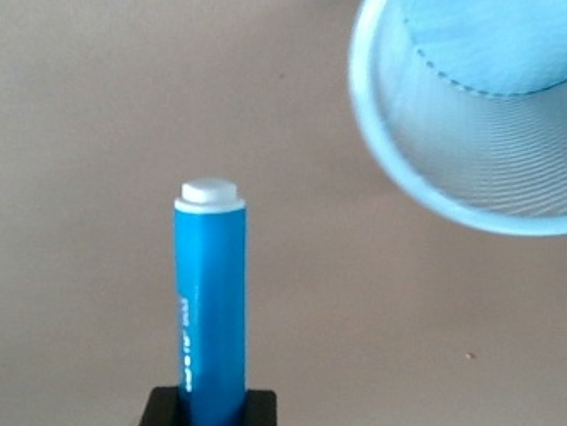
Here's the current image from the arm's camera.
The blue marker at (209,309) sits 14 cm from the camera.
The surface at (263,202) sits 31 cm from the camera.
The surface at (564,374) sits 32 cm from the camera.
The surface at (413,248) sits 30 cm from the camera.
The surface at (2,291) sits 39 cm from the camera.
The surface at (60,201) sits 34 cm from the camera.
